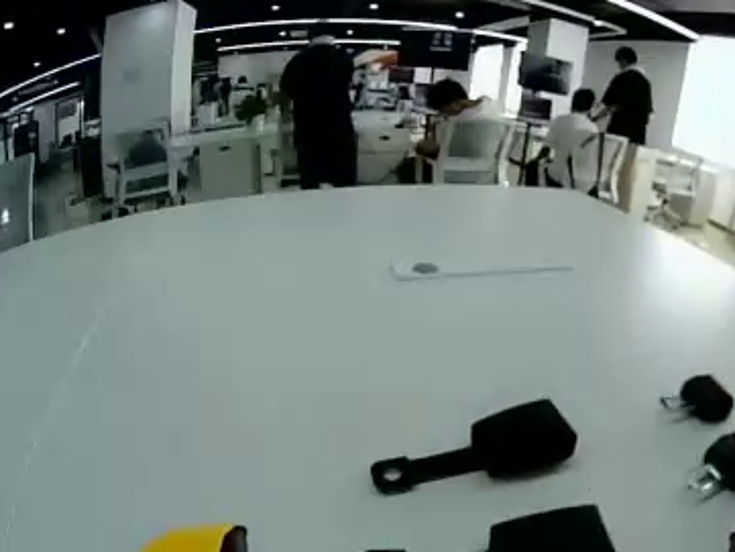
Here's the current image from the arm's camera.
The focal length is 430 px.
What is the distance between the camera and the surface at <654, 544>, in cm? About 20.9 centimetres.
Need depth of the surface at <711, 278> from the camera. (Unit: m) Maybe 0.653 metres.
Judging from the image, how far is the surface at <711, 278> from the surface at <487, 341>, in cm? Around 57.1 centimetres, point to point.
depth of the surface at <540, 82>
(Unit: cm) I'd say 368.3 centimetres.
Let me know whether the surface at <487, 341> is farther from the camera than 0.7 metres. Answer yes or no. No
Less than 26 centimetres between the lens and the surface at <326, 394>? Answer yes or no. No
